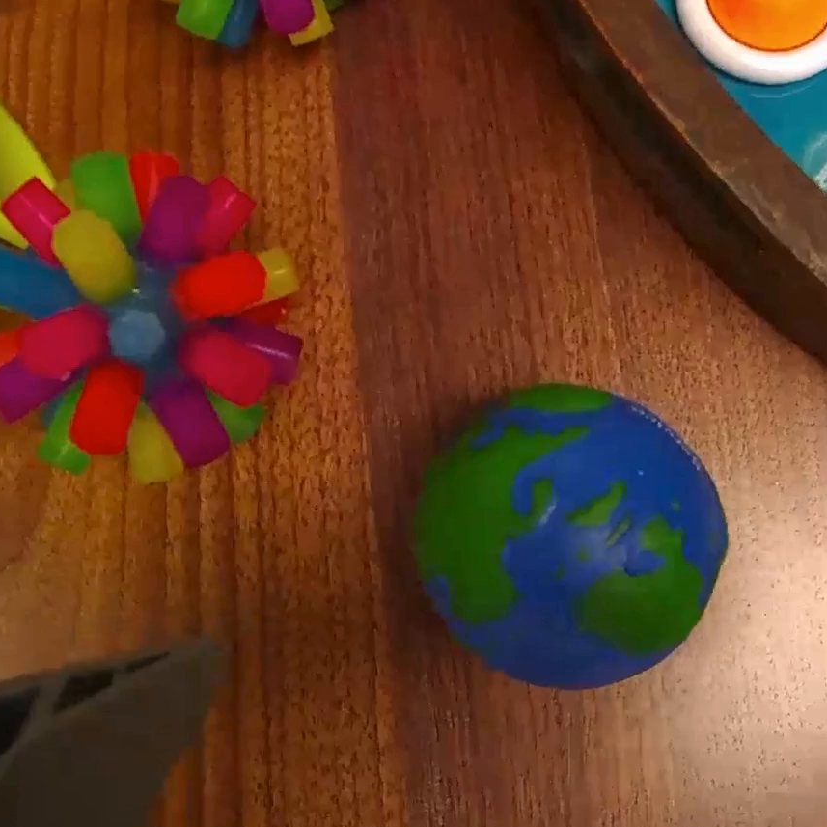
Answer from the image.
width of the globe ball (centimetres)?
6.2 centimetres.
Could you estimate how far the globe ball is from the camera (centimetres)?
17.2 centimetres.
